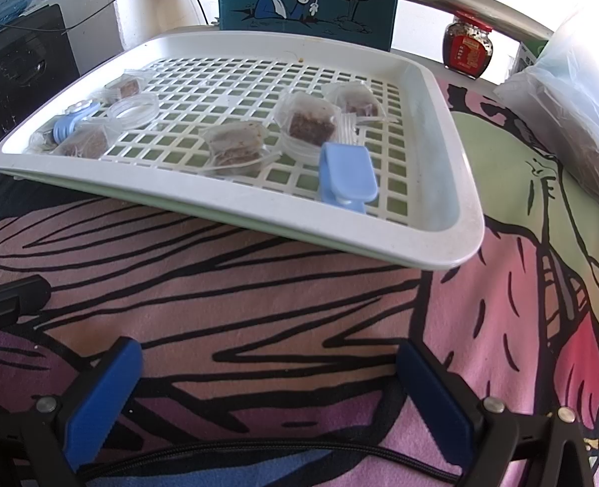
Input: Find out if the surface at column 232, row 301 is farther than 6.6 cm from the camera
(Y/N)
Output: Y
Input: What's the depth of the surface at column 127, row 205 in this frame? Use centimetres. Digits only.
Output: 15.2
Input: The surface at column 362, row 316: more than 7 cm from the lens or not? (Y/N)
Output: Y
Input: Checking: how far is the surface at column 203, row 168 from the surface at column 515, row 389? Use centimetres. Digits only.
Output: 19.3
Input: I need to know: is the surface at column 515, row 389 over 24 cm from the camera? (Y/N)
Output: N
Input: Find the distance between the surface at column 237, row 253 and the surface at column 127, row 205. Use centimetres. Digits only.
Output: 7.4
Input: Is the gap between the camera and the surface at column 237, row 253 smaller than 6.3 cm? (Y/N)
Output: N
